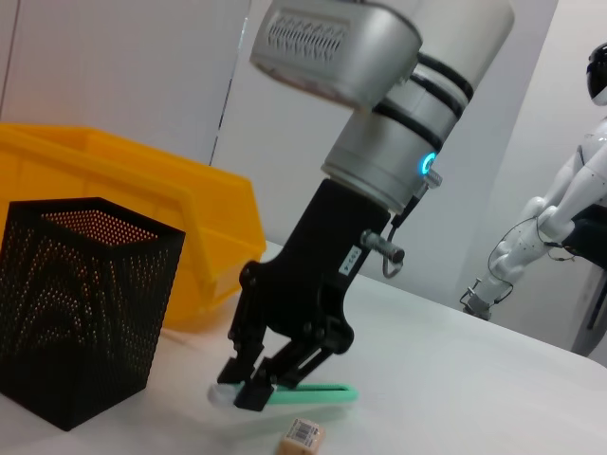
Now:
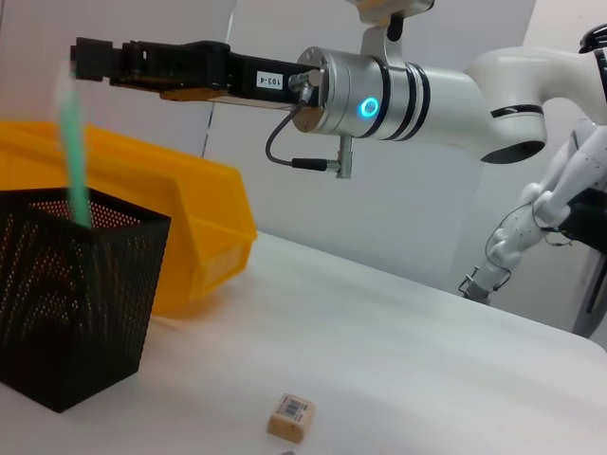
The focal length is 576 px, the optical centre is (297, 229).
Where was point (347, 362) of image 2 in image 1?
[356, 382]
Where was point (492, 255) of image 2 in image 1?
[495, 268]
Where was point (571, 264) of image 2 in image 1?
[573, 280]
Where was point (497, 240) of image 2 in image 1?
[500, 253]
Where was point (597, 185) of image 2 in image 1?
[601, 201]
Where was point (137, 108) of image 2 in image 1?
[148, 113]
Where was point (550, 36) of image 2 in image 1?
[559, 50]
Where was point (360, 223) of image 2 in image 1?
hidden
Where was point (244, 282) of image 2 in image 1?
hidden
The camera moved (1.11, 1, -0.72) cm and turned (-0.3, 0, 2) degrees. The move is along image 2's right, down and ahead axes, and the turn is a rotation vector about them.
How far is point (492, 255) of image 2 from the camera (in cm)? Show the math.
Same point in image 1: (495, 268)
Lens distortion: small
Without the rotation = (495, 268) rotated by (0.3, 0, -2) degrees = (496, 258)
Parallax in x = 496 - 492 = 4 px, too small to triangulate
Depth ≈ 200.5 cm
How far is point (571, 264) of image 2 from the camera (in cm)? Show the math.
Same point in image 1: (573, 280)
Lens distortion: small
Without the rotation = (573, 280) rotated by (0.3, 0, -2) degrees = (574, 267)
Parallax in x = 574 - 571 = 3 px, too small to triangulate
Depth ≈ 230.1 cm
